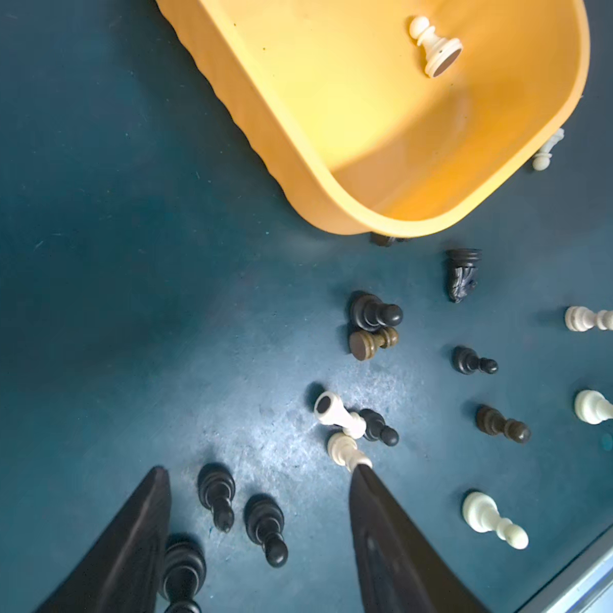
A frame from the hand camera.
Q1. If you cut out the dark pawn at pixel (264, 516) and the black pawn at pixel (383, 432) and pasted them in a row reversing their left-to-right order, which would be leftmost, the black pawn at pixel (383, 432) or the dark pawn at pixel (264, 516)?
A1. the black pawn

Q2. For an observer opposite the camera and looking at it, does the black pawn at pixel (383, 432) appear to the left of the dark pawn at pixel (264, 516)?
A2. yes

